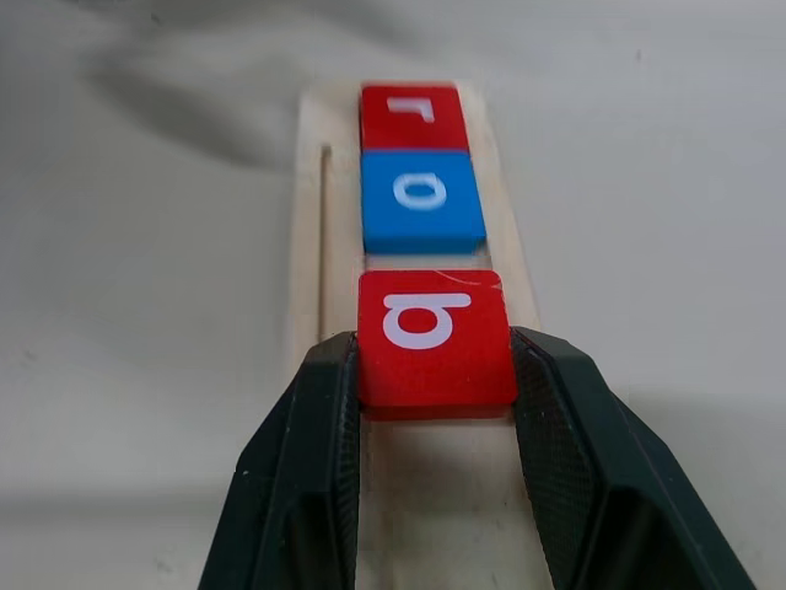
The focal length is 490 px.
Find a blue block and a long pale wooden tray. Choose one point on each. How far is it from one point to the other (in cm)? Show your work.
Blue block: at (421, 199), depth ~ 12.8 cm
Long pale wooden tray: at (446, 515), depth ~ 9.4 cm
Gap across the image ~ 6.8 cm
Depth gap = 12.8 - 9.4 = 3.4 cm
Straight-line distance = sqrt(gap across the image**2 + depth gap**2) = sqrt(6.8**2 + 3.4**2) = 7.6 cm
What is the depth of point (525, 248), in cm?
13.1
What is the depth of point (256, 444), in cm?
6.6
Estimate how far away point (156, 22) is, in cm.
17.9
